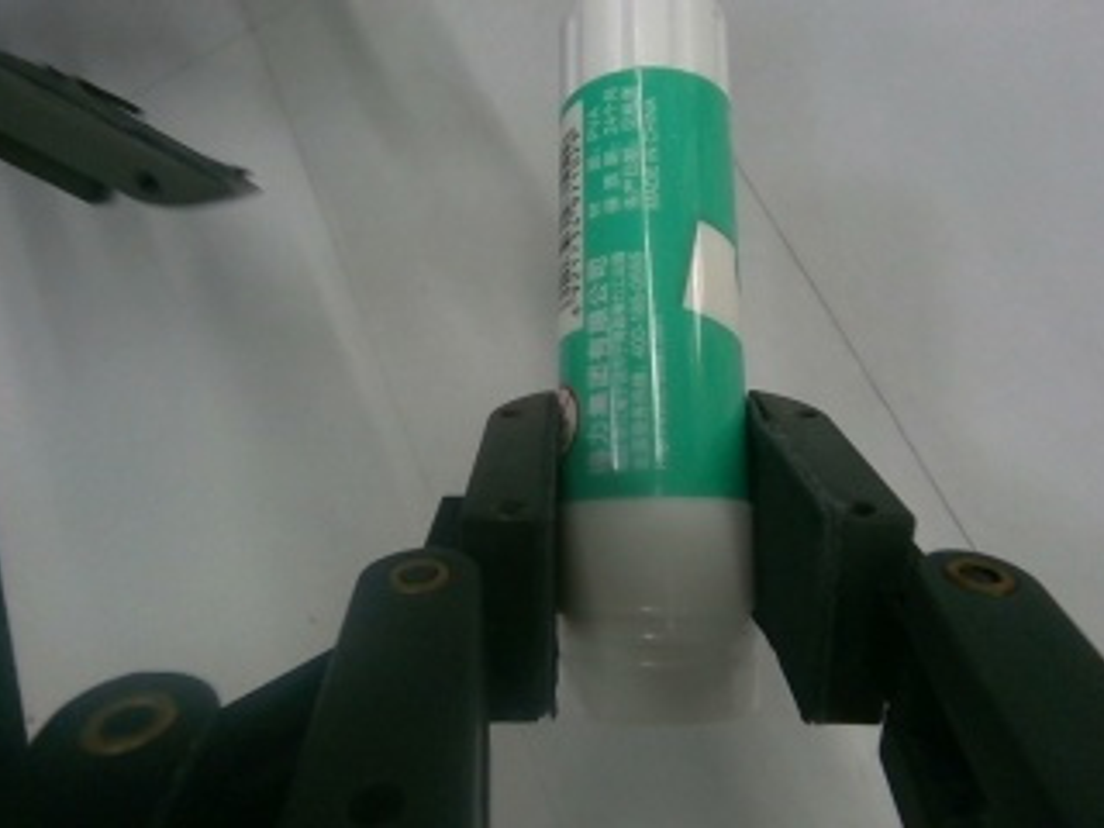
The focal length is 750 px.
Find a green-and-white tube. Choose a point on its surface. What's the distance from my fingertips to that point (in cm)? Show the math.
Where the fingertips would meet: at (644, 457), depth ~ 11.2 cm
Green-and-white tube: at (653, 512), depth ~ 8.1 cm
Forward = object depth - fingertip depth = 8.1 - 11.2 = -3.1 cm
Right of the fingertips ~ -0.1 cm
Down from the fingertips ~ 0.4 cm
Straight-line distance = sqrt(forward**2 + right**2 + down**2) = sqrt((-3.1)**2 + (-0.1)**2 + 0.4**2) = 3.1 cm
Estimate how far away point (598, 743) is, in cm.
14.2
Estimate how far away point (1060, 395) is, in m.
0.14
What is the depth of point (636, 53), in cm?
8.2
